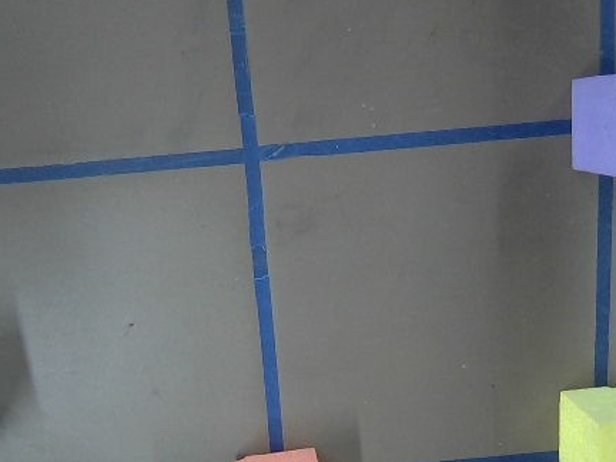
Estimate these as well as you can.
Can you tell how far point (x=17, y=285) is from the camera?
446 mm
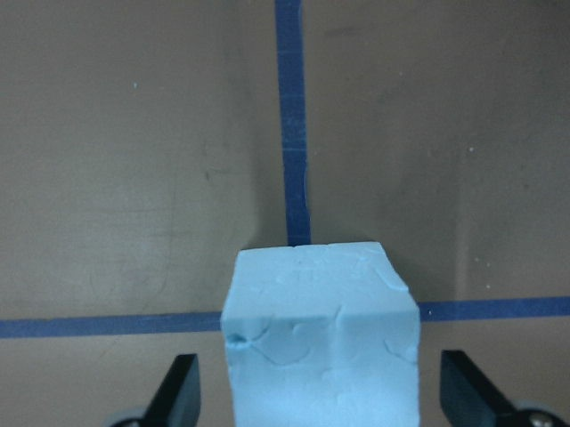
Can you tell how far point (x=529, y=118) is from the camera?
164 mm
